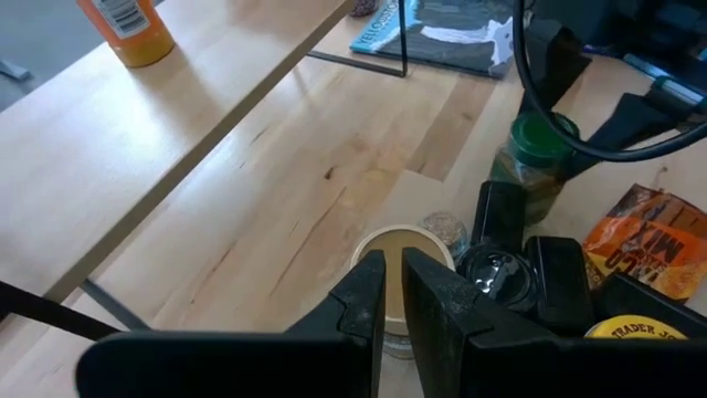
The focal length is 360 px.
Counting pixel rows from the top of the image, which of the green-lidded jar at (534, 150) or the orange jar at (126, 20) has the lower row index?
the orange jar
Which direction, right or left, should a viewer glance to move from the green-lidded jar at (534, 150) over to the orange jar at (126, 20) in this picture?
left
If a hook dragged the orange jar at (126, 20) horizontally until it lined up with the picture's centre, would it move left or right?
right
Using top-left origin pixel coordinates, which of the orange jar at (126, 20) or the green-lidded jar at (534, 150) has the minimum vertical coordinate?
the orange jar
